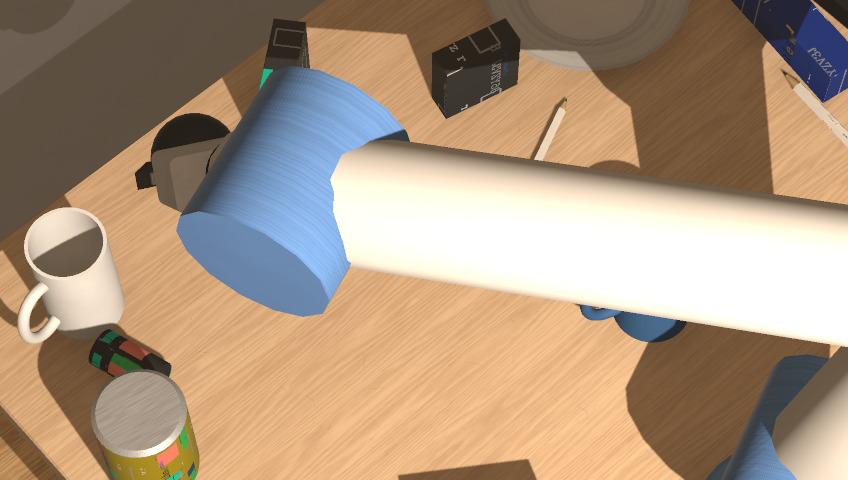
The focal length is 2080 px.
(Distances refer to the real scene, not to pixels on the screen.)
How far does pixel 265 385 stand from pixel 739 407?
15.46 inches

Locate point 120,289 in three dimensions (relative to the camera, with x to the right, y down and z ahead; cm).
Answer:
(-25.4, 4.1, 174.1)

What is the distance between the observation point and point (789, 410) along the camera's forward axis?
1.454 meters

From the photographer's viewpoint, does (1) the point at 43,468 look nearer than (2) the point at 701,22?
No

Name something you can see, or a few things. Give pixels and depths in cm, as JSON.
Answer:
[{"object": "box", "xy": [475, 68], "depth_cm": 180.1}, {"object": "can", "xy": [145, 428], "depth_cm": 159.2}]

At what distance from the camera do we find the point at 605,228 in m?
1.240

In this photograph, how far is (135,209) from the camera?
71.14 inches

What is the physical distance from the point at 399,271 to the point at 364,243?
1.28 inches

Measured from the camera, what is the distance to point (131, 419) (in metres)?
1.595

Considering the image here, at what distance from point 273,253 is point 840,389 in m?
0.379

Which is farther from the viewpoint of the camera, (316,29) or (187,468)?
(316,29)

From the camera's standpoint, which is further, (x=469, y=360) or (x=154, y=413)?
(x=469, y=360)

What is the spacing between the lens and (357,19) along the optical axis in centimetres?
189.9

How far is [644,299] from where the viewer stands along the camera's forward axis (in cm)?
124.9

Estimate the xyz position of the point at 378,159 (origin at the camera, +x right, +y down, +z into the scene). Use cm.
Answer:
(-2.8, -5.0, 128.5)

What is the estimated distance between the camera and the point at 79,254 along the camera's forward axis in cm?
174.8

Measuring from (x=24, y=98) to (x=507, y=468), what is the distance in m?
0.746

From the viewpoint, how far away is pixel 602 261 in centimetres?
124.2
